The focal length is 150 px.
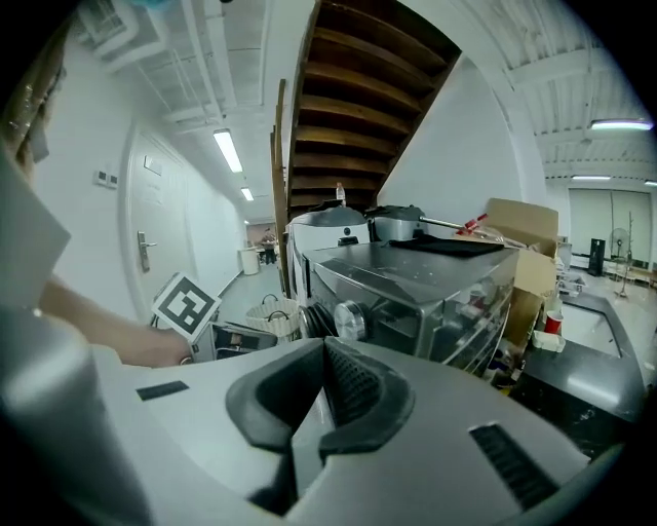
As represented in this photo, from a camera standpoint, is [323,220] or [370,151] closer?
[323,220]

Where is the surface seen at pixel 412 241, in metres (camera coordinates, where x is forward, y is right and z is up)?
(0.578, 0.347, 0.075)

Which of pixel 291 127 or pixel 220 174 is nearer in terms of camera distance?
pixel 291 127

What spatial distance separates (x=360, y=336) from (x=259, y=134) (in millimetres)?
2794

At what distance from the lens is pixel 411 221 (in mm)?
1210

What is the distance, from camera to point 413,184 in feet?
4.785

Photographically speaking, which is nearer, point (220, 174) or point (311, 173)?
point (311, 173)

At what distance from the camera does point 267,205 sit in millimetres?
4062

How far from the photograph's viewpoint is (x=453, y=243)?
0.415m

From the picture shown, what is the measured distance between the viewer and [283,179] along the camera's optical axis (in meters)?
1.786

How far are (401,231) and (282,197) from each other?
1410 millimetres

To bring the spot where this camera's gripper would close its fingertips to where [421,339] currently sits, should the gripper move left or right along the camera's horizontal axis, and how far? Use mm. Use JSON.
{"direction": "right", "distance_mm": 97}

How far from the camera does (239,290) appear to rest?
2.717m

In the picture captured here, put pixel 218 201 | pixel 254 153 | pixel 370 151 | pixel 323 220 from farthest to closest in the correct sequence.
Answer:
1. pixel 218 201
2. pixel 254 153
3. pixel 370 151
4. pixel 323 220

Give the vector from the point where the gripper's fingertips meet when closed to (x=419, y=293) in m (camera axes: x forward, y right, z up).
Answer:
(0.043, 0.106, 0.018)

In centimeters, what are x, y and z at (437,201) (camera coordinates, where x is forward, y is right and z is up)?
(125.9, 107.9, 56.8)

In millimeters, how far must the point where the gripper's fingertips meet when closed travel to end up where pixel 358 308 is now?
111

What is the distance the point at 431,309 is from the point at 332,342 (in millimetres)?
96

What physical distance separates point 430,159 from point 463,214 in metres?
0.618

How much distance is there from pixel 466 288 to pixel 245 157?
342.0 centimetres

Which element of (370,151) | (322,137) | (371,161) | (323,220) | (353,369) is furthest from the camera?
(371,161)

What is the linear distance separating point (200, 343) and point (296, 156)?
64.01 inches

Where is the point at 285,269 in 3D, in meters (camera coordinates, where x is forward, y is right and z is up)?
(1.931, -0.510, -0.115)

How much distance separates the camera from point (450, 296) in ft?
0.421

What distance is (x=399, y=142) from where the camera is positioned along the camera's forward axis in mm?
1411

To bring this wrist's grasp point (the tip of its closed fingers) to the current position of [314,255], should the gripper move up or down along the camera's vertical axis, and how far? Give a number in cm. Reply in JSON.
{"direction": "up", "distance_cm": 7.1}

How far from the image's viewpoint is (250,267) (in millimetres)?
4004
